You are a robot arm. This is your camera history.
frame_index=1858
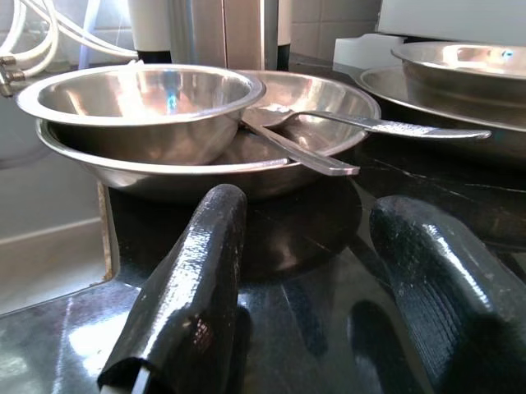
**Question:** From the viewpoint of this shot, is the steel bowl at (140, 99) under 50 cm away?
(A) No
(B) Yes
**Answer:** B

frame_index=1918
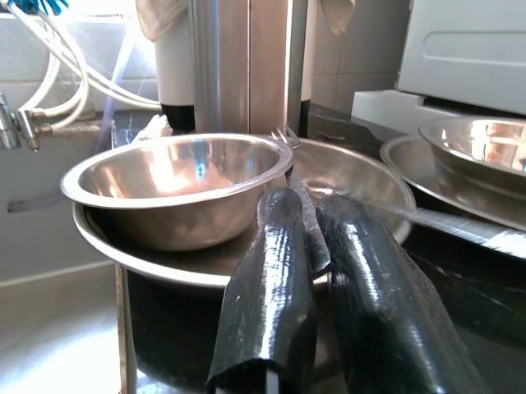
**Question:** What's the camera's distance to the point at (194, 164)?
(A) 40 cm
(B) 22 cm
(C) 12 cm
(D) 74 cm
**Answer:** B

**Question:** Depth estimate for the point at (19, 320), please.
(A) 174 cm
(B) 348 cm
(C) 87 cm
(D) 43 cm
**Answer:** D

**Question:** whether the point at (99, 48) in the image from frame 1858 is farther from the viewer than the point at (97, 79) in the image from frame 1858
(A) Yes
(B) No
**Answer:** A

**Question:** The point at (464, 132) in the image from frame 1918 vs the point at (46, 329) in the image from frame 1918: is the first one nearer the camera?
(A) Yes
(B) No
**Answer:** A

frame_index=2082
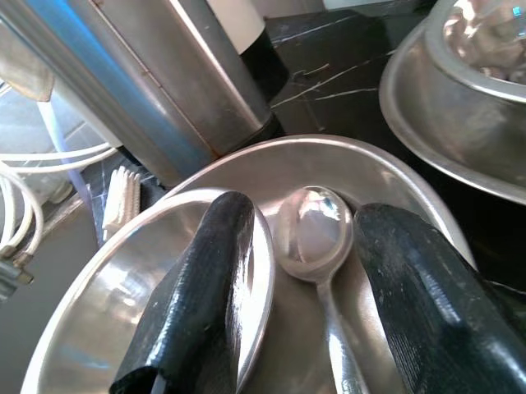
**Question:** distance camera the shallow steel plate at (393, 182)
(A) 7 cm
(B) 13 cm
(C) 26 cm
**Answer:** B

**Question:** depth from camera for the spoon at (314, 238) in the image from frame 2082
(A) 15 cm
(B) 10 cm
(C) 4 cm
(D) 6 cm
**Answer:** A

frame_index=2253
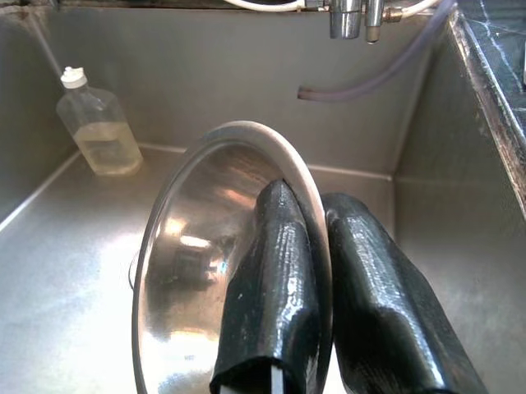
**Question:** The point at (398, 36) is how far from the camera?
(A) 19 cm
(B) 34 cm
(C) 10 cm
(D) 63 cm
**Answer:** B

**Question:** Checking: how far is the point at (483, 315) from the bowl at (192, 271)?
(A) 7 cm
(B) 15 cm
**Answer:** B

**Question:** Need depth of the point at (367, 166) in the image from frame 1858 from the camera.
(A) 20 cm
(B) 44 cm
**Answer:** A

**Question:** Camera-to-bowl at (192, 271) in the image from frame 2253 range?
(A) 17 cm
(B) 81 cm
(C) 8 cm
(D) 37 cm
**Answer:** A

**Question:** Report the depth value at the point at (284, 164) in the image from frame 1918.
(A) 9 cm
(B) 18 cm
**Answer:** B

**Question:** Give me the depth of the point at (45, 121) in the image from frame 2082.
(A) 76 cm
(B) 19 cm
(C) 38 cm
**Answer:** C

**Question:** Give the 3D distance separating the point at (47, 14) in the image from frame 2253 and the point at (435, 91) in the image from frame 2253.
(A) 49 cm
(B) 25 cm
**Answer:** A

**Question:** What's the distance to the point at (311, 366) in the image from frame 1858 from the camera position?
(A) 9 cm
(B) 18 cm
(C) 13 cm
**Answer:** A

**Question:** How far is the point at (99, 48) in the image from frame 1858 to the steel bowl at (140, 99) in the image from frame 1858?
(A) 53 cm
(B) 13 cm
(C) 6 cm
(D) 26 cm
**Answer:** D

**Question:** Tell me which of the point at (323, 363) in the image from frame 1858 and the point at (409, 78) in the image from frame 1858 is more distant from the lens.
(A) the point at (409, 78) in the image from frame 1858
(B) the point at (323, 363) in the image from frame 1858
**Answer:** A

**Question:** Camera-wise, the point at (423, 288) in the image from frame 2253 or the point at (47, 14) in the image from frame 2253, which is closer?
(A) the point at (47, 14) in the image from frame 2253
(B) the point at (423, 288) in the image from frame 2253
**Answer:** B

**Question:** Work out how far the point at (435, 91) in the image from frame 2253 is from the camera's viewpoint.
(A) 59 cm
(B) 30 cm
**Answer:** B

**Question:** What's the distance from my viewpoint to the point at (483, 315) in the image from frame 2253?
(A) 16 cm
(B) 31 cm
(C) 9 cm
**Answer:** A

